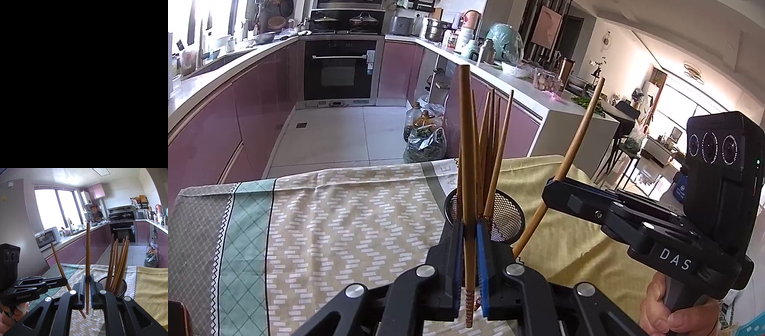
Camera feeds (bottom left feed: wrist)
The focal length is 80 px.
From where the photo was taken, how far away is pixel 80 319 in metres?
0.19

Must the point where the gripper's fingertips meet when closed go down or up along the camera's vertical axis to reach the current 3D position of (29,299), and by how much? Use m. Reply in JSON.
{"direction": "down", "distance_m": 0.022}

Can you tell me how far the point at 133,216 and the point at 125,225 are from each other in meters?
0.47

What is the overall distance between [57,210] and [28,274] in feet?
5.57

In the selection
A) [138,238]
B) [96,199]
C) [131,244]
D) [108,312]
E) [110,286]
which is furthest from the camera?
[96,199]

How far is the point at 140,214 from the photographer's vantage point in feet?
5.51

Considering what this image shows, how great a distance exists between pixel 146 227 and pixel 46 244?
2.42 m

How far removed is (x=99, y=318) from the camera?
18.3 cm

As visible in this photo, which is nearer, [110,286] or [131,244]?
[110,286]

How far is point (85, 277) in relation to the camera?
110 millimetres

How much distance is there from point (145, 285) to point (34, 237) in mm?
837

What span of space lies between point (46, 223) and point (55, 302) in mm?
1732

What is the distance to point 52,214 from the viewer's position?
1.59m

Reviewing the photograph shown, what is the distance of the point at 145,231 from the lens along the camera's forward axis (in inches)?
67.36

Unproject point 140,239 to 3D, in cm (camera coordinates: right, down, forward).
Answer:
(165.8, -41.2, 192.5)

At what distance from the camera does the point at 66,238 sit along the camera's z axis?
4.328 feet

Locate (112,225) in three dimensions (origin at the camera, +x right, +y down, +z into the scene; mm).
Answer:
(862, -810, 2222)

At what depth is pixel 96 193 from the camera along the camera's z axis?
7.228ft

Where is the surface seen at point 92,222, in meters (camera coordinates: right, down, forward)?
(0.258, -1.000, 2.521)

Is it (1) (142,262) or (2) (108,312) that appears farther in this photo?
(1) (142,262)

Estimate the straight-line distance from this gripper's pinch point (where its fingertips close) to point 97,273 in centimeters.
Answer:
28.7

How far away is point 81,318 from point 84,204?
9.146 ft

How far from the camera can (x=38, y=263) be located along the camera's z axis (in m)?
0.64

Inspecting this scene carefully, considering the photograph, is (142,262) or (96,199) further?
(96,199)

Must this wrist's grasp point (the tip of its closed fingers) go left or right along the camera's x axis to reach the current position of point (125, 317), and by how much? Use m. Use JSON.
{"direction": "right", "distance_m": 0.030}

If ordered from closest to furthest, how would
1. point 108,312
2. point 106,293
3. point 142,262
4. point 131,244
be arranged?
point 108,312, point 106,293, point 142,262, point 131,244

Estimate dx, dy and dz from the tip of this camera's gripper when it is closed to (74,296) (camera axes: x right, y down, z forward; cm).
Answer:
(-1.6, 0.0, -5.5)
